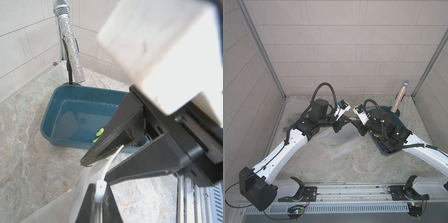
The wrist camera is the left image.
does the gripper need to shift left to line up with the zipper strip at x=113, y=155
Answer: No
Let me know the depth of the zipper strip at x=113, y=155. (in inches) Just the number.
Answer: 4.5
